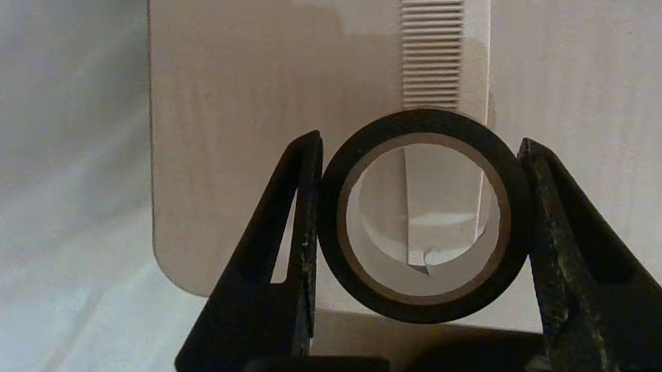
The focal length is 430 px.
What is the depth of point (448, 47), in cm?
13.7
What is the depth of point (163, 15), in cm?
13.6
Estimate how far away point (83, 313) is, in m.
0.183
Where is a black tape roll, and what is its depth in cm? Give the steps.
Pixel: (423, 125)
Edges: (425, 109), (425, 323)
Size in pixels = 323 − 109 = 214 px
True size ≈ 5.8 cm
Distance from the camera = focal length × true size / size in pixels = 430 × 5.8 / 214 = 11.7 cm
